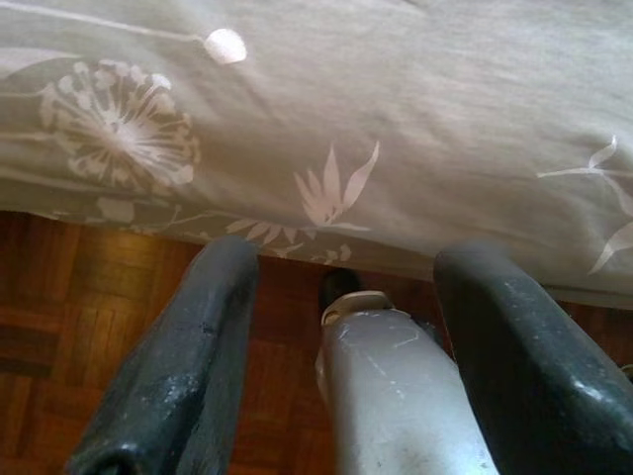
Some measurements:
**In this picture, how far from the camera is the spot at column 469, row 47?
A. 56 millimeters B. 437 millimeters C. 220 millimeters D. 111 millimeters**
C. 220 millimeters

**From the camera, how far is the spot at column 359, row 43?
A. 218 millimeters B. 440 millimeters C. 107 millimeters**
A. 218 millimeters

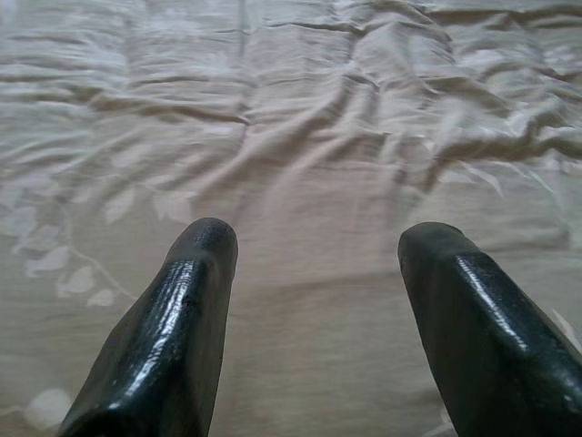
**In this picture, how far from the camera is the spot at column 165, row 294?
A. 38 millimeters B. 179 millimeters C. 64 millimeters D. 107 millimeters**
C. 64 millimeters

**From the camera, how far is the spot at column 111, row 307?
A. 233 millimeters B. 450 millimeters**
A. 233 millimeters

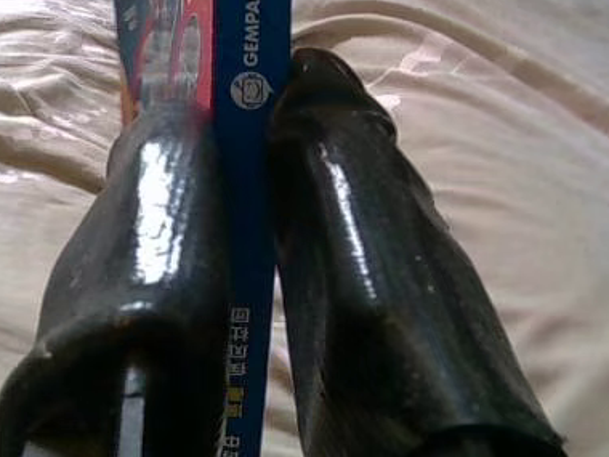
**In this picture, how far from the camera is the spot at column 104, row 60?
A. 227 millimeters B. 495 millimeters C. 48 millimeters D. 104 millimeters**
B. 495 millimeters

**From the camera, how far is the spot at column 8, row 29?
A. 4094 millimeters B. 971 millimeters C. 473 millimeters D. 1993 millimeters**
C. 473 millimeters

